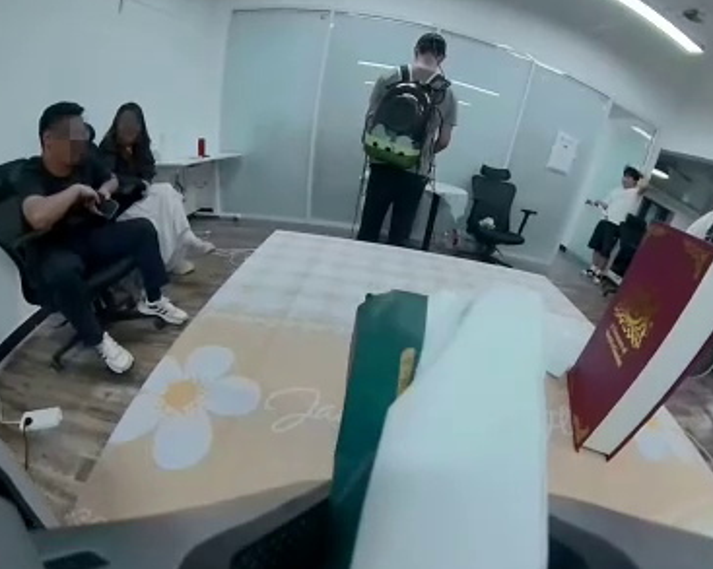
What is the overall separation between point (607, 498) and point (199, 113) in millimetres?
4071

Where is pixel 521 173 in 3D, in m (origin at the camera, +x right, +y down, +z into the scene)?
(1.925, -1.425, 3.185)

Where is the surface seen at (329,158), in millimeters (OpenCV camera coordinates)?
(-333, -1434, 3363)

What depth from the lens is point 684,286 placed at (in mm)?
167

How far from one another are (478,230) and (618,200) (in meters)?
2.22

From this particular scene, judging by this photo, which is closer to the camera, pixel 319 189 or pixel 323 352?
pixel 323 352

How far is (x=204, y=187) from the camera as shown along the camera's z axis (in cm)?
338.7

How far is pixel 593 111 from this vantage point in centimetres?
276.8

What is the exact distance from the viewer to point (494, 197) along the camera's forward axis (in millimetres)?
2981

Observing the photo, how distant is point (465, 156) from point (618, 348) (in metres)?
3.47

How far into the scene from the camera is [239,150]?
11.085 ft

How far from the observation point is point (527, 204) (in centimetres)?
330.5

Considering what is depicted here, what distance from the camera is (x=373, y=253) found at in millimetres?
763

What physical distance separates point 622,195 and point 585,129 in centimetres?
99.9

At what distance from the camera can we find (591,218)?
3418 mm

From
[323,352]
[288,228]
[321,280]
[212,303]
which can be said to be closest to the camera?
[323,352]

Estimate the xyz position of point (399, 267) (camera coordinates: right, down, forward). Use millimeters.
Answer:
(100, -43, 701)

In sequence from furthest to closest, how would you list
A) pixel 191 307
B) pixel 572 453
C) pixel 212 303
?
pixel 191 307 > pixel 212 303 > pixel 572 453

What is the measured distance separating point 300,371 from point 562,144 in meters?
4.11

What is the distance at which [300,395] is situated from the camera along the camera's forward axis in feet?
1.08

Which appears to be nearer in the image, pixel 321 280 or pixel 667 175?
pixel 321 280

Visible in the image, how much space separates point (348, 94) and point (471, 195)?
173.8cm

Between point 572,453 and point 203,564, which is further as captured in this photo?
point 572,453
